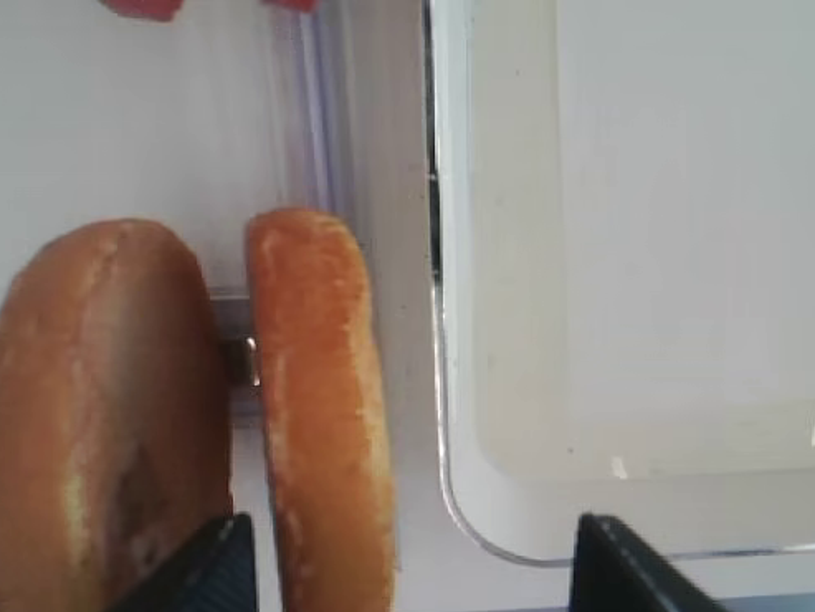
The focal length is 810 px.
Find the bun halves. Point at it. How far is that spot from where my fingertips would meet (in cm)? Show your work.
Where the fingertips would meet: pixel (416, 547), depth ≈ 12.1 cm
Bun halves: pixel (319, 447), depth ≈ 11.6 cm
Ahead = object depth - fingertip depth = 11.6 - 12.1 = -0.5 cm
Right of the fingertips ≈ -1.4 cm
Down from the fingertips ≈ -1.5 cm
Distance = √(ahead² + right² + down²) = √((-0.5)² + (-1.4)² + (-1.5)²) = 2.1 cm
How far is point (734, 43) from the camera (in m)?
0.185
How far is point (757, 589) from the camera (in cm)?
24.6
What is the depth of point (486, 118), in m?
0.189
